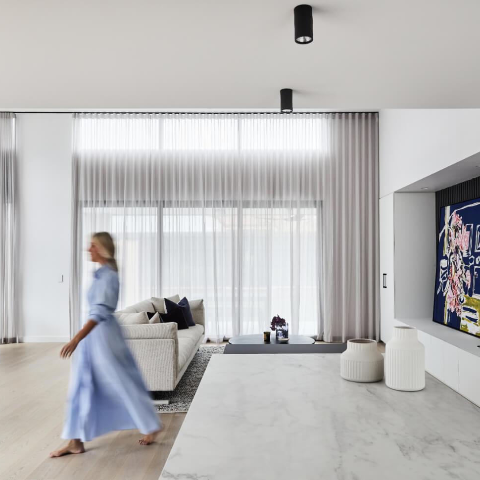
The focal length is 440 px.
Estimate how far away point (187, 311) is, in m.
5.672
